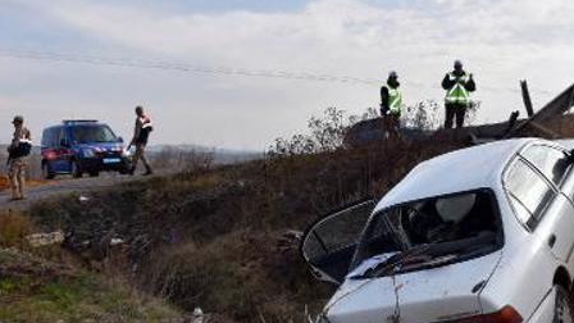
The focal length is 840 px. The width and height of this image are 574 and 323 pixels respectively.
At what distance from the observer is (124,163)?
2203cm

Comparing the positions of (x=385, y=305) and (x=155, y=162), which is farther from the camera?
(x=155, y=162)

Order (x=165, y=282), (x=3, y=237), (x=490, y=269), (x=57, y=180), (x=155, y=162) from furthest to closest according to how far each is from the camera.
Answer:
(x=155, y=162) → (x=57, y=180) → (x=3, y=237) → (x=165, y=282) → (x=490, y=269)

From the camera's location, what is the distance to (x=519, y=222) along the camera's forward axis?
20.7 ft

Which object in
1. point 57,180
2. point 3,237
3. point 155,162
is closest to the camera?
point 3,237

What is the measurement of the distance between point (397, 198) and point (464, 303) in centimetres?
190

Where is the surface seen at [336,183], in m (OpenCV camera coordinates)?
(0.78, 0.35, 13.11)

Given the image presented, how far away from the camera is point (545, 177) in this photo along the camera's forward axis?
721 cm

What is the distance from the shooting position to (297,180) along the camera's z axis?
1389 cm

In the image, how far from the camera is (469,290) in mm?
5533

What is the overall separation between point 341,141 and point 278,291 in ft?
16.7

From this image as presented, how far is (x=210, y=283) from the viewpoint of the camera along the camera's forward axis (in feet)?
37.3

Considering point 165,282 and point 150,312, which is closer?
point 150,312

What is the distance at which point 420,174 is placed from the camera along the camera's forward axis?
7.72 metres

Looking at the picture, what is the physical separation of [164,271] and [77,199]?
16.2ft

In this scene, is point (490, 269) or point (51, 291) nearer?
point (490, 269)

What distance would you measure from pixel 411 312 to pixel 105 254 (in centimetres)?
865

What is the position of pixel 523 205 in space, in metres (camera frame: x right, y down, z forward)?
(1.89, 0.35, 6.58)

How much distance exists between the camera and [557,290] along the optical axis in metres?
6.12

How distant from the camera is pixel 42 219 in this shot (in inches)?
608

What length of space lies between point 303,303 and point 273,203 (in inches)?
148

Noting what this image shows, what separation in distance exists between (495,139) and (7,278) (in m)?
6.88

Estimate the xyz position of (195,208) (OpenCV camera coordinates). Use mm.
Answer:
(-1619, 833, 14909)
